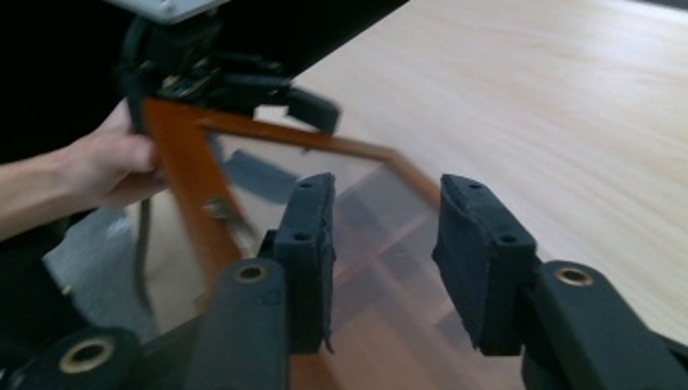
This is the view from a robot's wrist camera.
the spot at pixel column 310, row 74 camera depth ... 57.1cm
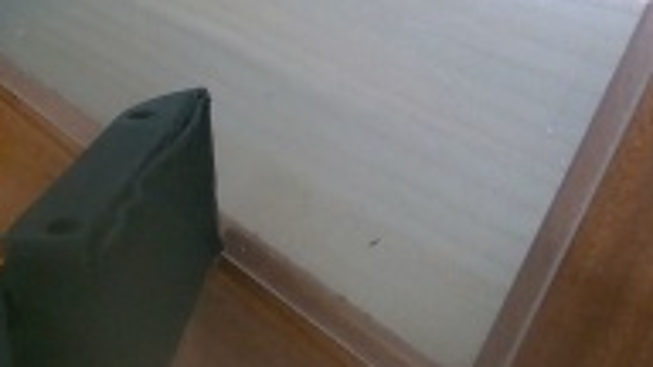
the spot at pixel column 647, row 338 camera depth ... 7.4cm
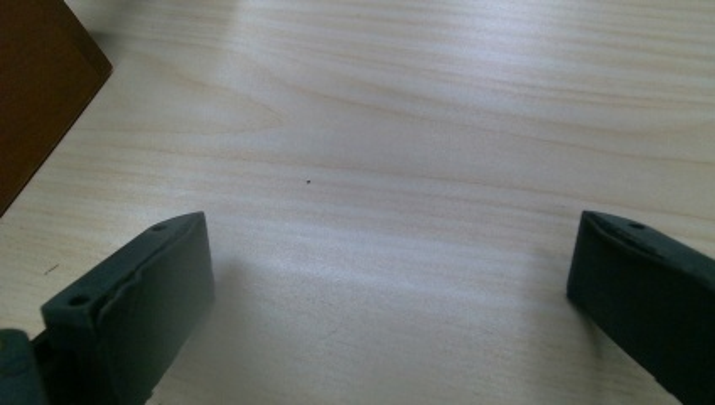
the spot at pixel column 263, row 53 camera depth ... 13.7cm
